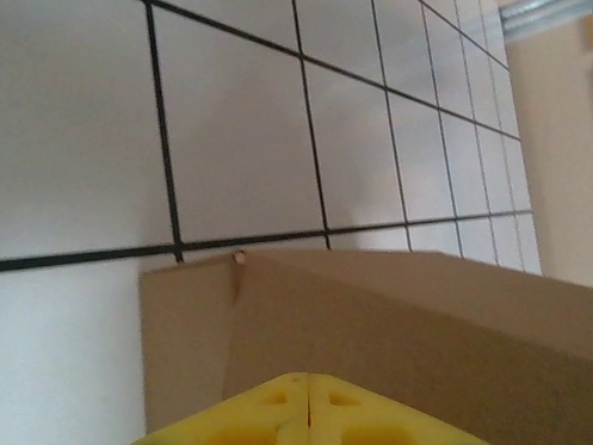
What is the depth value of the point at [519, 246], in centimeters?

57.3 centimeters.

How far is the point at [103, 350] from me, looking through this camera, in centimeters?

15.3 centimeters.

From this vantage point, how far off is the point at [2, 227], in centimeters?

13.5 centimeters.

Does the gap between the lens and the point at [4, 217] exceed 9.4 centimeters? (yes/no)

Yes.

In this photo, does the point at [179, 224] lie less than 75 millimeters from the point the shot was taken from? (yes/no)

No.

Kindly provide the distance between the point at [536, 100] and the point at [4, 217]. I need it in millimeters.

708 millimeters.

